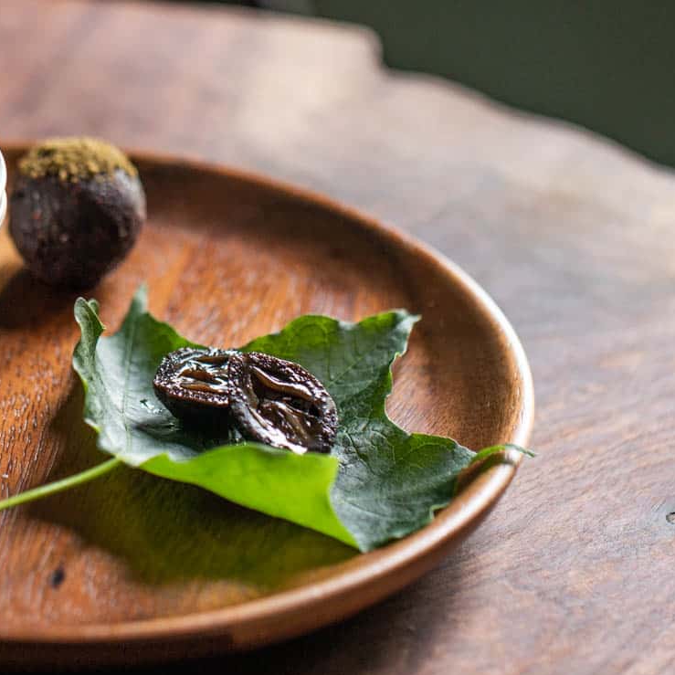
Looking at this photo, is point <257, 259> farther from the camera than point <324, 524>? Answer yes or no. Yes.
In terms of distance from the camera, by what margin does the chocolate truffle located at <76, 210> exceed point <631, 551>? Close to 0.054 m.
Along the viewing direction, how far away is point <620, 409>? The depth is 0.409 m.
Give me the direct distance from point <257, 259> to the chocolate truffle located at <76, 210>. That's roughly 0.056 m.
